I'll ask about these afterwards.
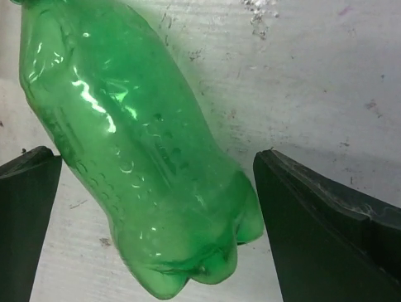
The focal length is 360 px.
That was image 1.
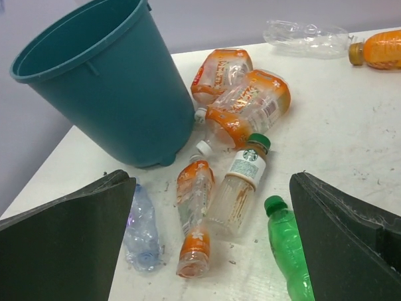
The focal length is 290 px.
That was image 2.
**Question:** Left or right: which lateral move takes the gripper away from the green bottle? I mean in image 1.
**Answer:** Right.

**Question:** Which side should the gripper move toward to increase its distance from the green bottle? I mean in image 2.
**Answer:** Left.

